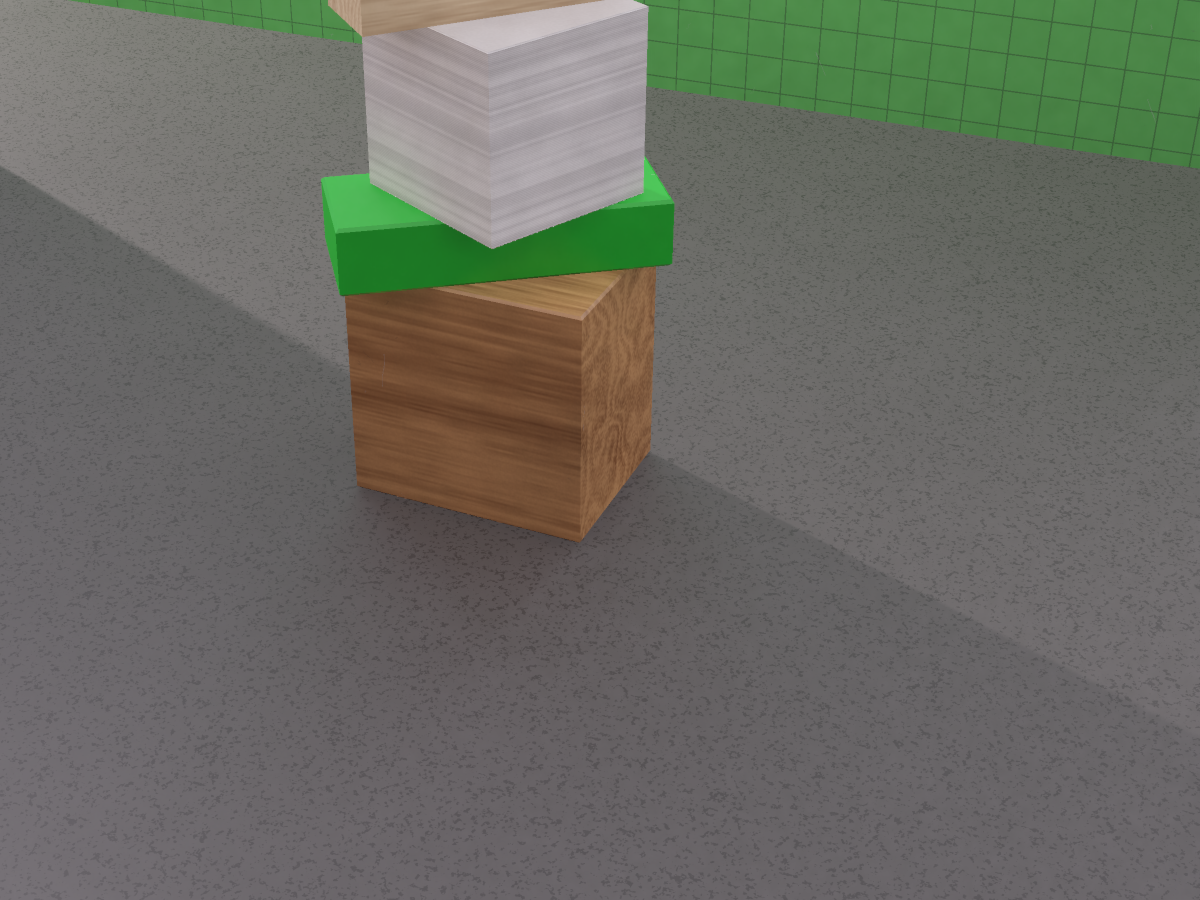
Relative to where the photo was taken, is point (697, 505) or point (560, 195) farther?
point (697, 505)

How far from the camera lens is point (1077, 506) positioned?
0.656m

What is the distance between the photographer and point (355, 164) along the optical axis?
0.888 meters

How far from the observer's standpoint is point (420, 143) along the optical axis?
0.583 metres

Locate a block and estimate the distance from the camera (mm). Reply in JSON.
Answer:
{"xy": [506, 395], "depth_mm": 614}

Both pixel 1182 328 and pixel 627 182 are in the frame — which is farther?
pixel 1182 328

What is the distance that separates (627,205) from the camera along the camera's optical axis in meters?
0.603

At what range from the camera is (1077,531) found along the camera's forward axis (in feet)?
2.110

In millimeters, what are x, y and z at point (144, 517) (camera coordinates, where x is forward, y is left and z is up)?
(643, 152, -23)

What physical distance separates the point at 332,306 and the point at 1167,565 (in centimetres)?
33.9

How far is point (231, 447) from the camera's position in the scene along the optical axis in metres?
0.681

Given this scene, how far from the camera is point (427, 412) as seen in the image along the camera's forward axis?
631mm

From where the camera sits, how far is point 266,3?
132.6cm

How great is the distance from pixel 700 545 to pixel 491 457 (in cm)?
7.4

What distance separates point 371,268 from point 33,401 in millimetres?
181

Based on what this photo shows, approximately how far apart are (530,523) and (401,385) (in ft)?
0.204

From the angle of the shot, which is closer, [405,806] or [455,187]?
[405,806]

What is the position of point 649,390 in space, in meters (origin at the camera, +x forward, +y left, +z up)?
(0.665, -0.017, 0.021)
